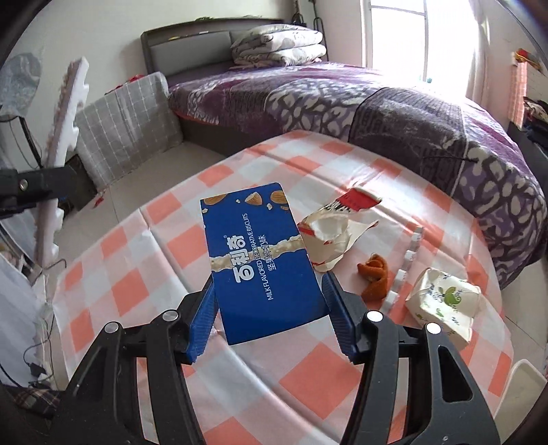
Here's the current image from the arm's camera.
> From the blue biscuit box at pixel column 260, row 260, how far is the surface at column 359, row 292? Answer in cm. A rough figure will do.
14
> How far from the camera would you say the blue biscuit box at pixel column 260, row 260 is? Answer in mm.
111
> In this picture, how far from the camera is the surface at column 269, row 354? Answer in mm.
168
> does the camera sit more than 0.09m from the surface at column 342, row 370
yes
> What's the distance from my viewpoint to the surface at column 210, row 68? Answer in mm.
1340
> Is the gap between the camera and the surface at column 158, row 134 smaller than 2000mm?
yes
